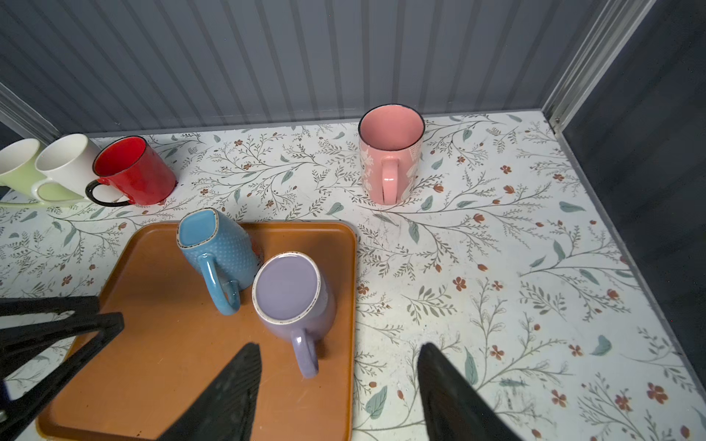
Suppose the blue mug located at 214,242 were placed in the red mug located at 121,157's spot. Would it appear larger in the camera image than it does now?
No.
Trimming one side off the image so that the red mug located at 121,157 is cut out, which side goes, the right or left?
Left.
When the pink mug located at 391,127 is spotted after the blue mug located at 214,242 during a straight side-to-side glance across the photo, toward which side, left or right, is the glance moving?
Right.
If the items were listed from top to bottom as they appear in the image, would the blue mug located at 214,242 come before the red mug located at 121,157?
No.
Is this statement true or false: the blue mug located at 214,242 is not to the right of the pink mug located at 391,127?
True.
